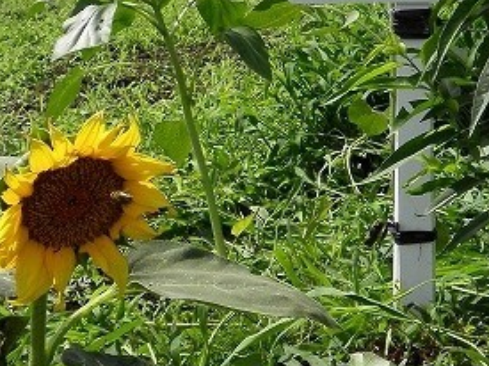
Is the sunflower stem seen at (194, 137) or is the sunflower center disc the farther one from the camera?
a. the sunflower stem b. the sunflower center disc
a.

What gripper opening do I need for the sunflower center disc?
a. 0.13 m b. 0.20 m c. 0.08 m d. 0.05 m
c.

